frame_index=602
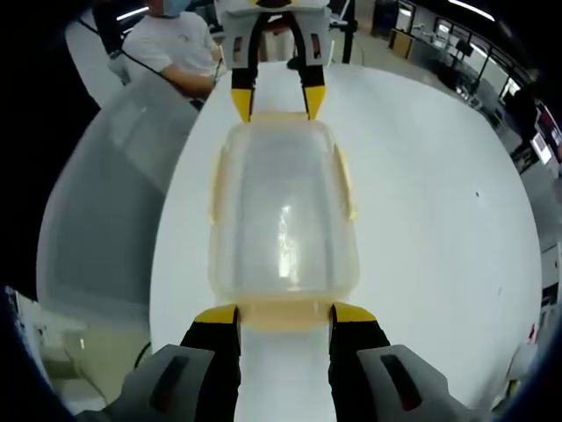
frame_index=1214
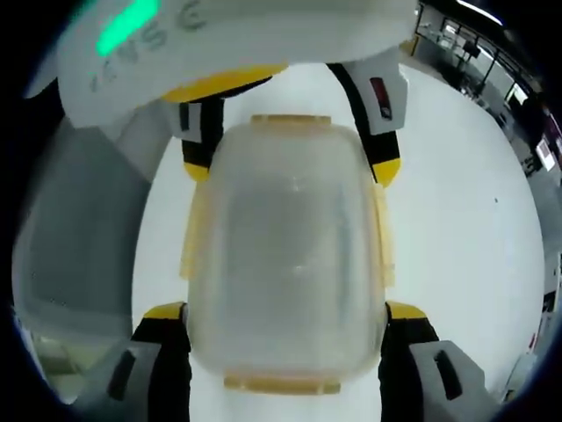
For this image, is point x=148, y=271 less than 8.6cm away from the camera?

No

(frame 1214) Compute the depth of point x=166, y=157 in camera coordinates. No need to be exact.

21cm

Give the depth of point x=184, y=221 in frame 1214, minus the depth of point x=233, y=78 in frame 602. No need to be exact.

4cm

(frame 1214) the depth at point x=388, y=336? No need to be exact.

7cm

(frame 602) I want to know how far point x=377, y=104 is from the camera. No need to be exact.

32cm

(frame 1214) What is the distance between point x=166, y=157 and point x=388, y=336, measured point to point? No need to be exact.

30cm

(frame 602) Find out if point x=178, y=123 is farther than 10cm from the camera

Yes

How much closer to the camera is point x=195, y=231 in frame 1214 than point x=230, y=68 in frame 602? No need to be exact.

3cm

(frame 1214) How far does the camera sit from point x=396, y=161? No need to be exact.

9cm

